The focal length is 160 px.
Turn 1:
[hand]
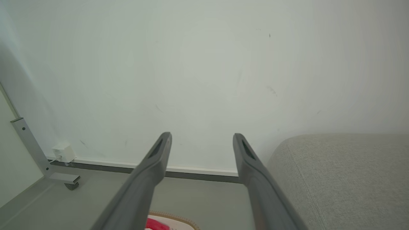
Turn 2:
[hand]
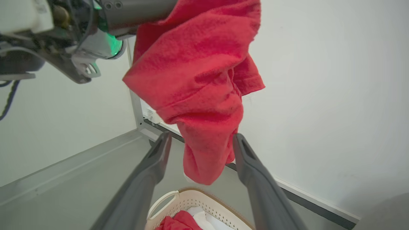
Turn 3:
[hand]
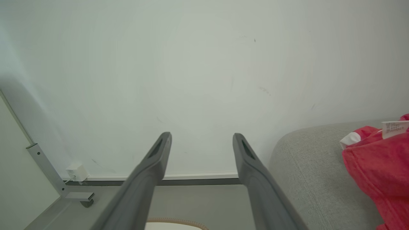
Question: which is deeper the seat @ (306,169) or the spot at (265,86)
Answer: the spot at (265,86)

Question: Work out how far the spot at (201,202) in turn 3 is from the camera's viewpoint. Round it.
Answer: 70 centimetres

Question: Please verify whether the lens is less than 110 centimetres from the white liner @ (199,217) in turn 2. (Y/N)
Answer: Y

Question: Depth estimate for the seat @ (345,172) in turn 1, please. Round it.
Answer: 28 centimetres

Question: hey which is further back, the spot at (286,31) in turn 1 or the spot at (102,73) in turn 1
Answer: the spot at (102,73) in turn 1

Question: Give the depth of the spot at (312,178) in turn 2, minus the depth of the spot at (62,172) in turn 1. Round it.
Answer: -30 centimetres

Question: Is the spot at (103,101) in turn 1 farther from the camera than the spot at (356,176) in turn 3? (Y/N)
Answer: Y

